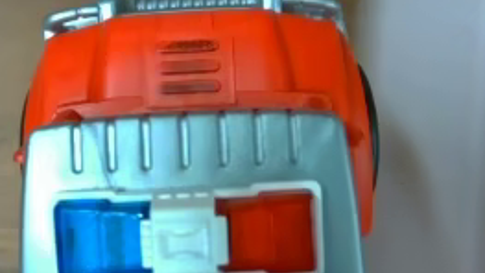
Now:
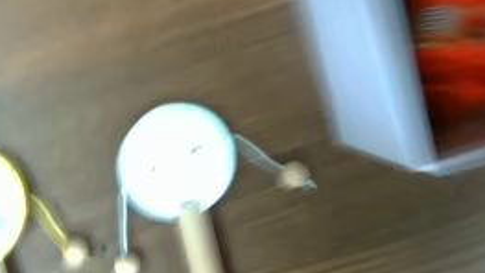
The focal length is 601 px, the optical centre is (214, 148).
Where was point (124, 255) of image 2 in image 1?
out of view
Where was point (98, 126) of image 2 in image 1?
out of view
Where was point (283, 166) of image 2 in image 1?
out of view
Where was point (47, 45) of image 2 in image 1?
hidden
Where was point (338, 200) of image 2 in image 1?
out of view
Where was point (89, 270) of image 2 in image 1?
out of view
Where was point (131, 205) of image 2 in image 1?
out of view
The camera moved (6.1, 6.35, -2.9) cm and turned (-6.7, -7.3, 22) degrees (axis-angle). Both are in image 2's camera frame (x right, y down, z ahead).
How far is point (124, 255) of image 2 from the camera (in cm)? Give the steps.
In image 1: out of view, so can't triangulate
Estimated depth ~ 27.9 cm
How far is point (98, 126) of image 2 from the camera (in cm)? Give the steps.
In image 1: out of view, so can't triangulate
Estimated depth ~ 27.4 cm
